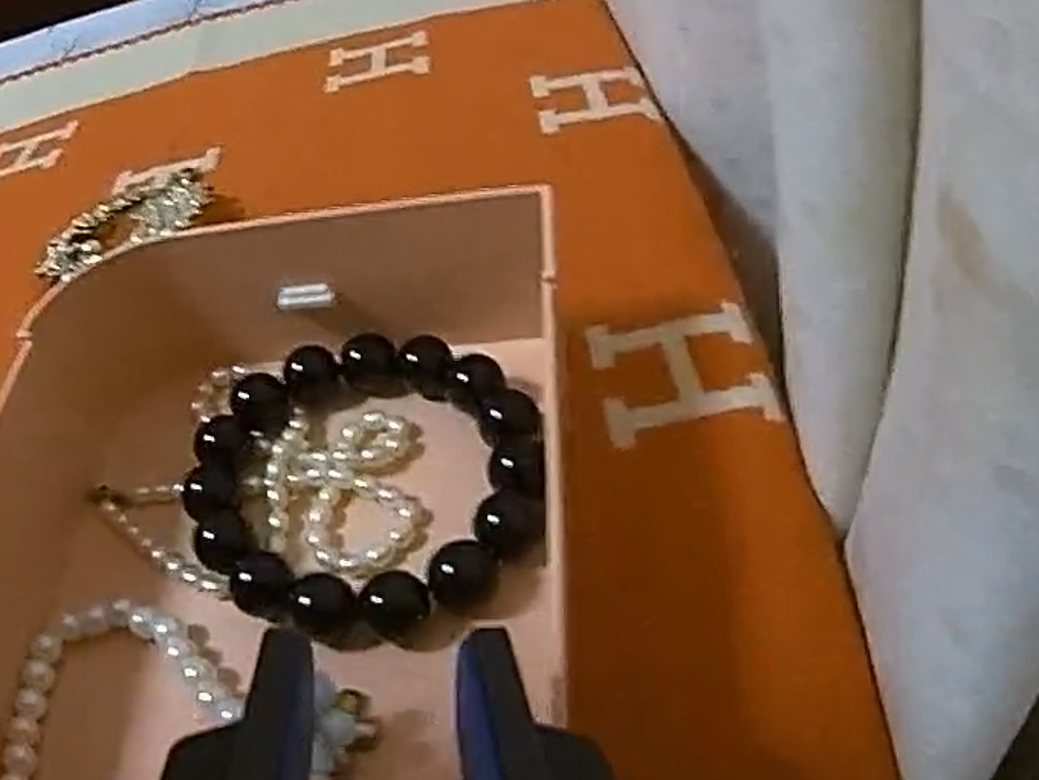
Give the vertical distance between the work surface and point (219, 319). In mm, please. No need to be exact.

Its height is 22 millimeters.

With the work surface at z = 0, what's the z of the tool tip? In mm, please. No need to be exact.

The tips are 58 millimeters up.

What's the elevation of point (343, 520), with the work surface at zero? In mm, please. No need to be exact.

It's 0 millimeters up.

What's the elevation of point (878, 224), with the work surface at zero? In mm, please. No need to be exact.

Its height is 69 millimeters.

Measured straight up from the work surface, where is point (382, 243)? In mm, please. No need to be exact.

Its height is 39 millimeters.

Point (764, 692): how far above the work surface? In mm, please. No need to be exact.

Its height is 0 millimeters.

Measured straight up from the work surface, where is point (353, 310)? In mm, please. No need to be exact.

Its height is 20 millimeters.

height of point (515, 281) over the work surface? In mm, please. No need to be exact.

Its height is 24 millimeters.

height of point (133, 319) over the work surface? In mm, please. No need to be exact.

It's 31 millimeters up.

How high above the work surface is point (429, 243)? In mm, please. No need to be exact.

It's 38 millimeters up.

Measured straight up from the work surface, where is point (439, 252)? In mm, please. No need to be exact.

Its height is 34 millimeters.

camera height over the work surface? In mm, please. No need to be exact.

The camera is at 174 millimeters.

